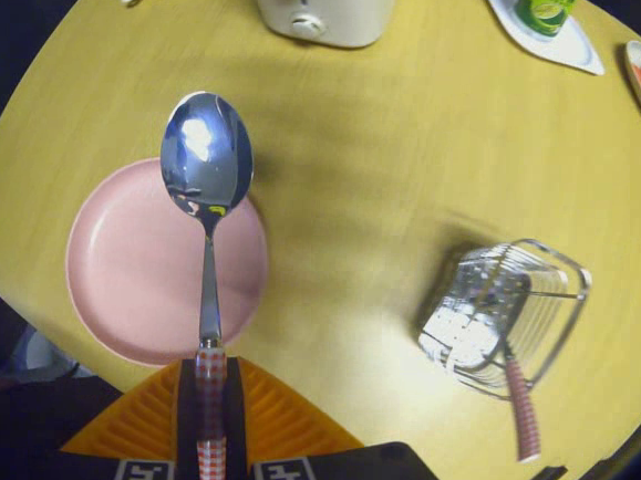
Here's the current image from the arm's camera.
1. Judge whether the pink plate seen at [128, 274] lies more than 20 cm away from the camera.
yes
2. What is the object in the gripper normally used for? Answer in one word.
Eating
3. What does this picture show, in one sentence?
A gripper is holding a spoon above a table with a pink plate, a wire basket and a few other items on it.
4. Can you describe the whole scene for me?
A gripper with orange fingers holds a metal spoon with a checkered handle over a pink plate on a yellowish wooden table. To the right is a wire basket with a metal utensil that has a red and white handle. At the top edge there is part of a white object, and a green item sits on a white dish in the upper right.
5. what is distance between the pink plate seen at [128, 274] and the surface at [132, 265]
Report lengths in cm. Just the number.
1.1
